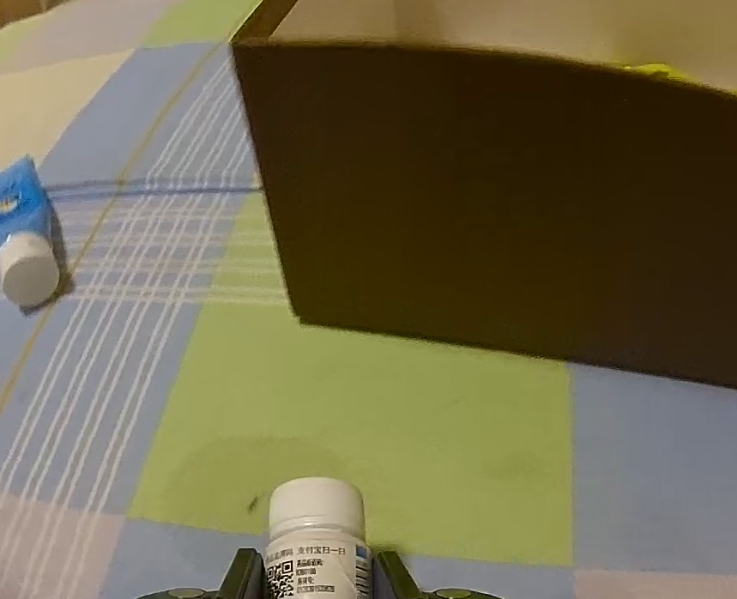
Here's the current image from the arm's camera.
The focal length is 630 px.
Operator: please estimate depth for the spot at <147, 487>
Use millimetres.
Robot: About 206 mm.
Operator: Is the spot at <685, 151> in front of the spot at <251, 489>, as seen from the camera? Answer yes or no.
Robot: Yes.
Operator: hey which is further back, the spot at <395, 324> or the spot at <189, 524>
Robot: The spot at <395, 324>.
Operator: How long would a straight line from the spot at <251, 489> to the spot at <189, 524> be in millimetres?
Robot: About 24 mm.
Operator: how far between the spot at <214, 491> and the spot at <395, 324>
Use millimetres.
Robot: About 89 mm.
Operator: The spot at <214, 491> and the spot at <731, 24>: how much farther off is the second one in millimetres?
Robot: About 125 mm.
